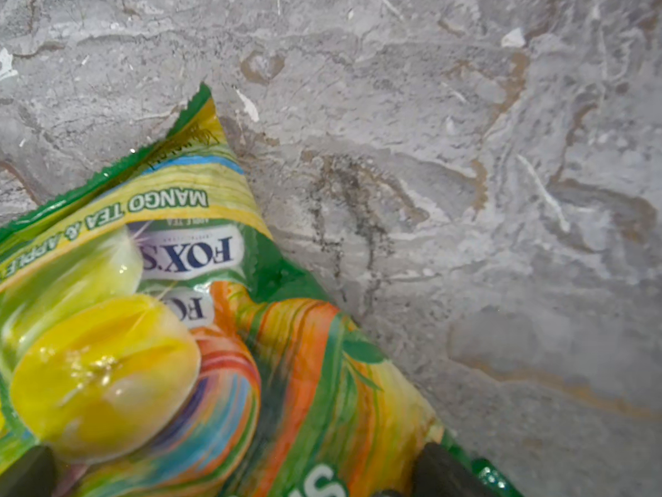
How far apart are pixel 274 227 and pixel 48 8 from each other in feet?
0.408

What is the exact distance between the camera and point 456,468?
0.286 feet

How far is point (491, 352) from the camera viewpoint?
0.378 ft

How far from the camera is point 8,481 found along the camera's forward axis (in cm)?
5.6

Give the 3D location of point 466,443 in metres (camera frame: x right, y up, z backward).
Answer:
(0.034, -0.048, -0.111)

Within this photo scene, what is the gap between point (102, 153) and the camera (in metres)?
0.118

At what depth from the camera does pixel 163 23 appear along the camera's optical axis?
0.126m

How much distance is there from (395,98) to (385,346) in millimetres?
70

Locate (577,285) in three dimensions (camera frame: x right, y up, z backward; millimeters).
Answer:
(62, -9, -119)

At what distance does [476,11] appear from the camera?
13.0 cm

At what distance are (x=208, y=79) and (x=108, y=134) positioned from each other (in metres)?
0.040

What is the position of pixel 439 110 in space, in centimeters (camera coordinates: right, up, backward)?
(3.0, 3.9, -12.5)

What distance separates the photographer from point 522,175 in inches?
4.84

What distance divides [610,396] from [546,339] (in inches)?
0.70

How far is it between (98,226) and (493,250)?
0.107m

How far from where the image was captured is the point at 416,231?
0.119 metres

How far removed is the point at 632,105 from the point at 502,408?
85 millimetres

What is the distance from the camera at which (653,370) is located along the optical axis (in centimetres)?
11.7
